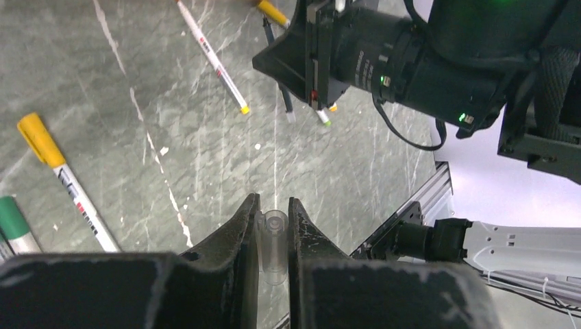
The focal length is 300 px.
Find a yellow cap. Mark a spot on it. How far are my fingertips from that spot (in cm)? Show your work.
Where the fingertips would meet: pixel (277, 201), depth ~ 14.9 cm
Yellow cap: pixel (31, 127), depth ~ 21.5 cm
Ahead = object depth - fingertip depth = 21.5 - 14.9 = 6.6 cm
Right of the fingertips ~ -18.4 cm
Down from the fingertips ~ -4.6 cm
Distance = sqrt(ahead**2 + right**2 + down**2) = sqrt(6.6**2 + (-18.4)**2 + (-4.6)**2) = 20.1 cm
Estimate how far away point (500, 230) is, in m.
0.43
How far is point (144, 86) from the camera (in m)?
0.28
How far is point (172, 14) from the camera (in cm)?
29.3
